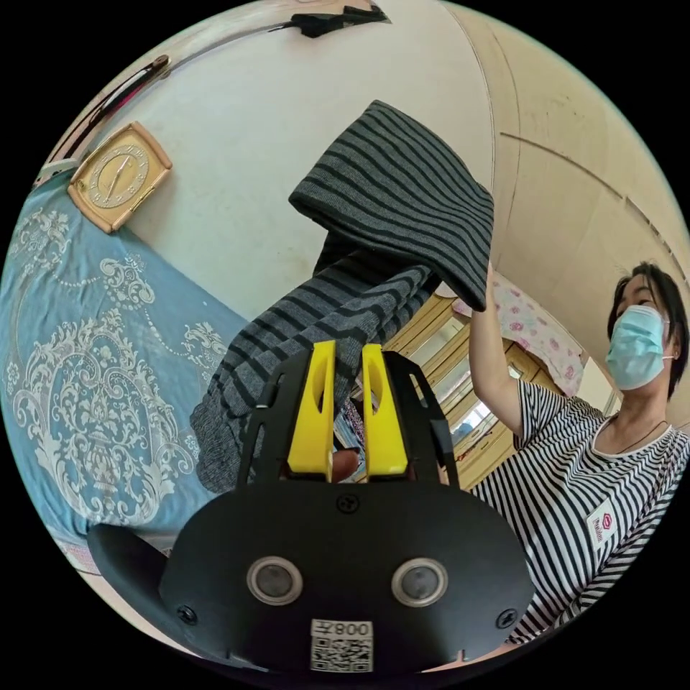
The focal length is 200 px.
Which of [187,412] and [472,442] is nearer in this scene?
[187,412]

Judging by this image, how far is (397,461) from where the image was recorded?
0.209ft

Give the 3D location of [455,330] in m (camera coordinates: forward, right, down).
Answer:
(1.944, 1.134, -0.215)

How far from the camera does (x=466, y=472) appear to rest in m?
1.449

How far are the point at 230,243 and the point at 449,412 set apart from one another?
7.077ft

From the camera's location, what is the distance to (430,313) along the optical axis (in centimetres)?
210.4

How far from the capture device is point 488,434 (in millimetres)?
1469

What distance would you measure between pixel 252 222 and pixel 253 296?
1.602 ft

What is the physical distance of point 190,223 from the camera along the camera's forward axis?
2.319 ft

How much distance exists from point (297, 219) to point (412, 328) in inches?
61.72

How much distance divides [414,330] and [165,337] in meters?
2.094

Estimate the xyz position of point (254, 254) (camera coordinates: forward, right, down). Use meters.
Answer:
(1.050, -0.550, -0.574)

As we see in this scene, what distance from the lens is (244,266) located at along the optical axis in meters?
1.060

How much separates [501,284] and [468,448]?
187.1cm

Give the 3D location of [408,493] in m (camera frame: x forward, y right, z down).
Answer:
(0.049, 0.018, 0.041)

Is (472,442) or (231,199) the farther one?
(472,442)

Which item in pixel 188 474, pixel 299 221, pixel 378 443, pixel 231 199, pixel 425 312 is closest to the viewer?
pixel 378 443

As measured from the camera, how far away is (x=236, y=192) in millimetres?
738

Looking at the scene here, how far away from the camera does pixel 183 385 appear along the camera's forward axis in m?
0.480

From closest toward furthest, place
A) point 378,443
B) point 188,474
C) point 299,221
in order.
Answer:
point 378,443, point 188,474, point 299,221

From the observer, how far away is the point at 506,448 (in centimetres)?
133.5

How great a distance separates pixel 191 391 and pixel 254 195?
3.215 ft

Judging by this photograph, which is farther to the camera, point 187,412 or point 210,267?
point 210,267
